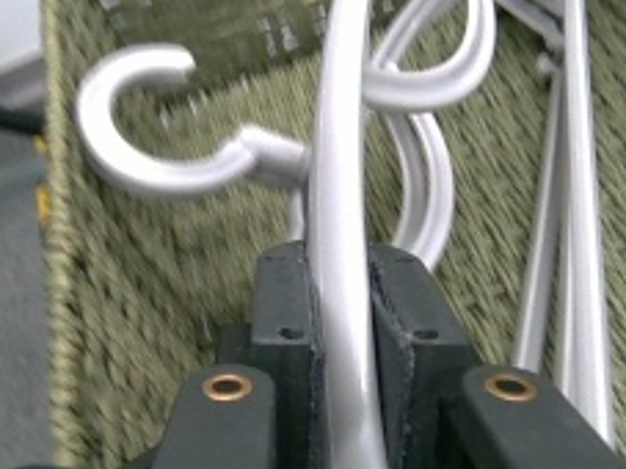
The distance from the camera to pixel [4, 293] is 1082 millimeters.
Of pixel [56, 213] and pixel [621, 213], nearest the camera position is pixel [56, 213].
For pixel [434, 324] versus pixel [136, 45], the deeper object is pixel [136, 45].
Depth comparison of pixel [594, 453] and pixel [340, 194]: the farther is pixel [340, 194].
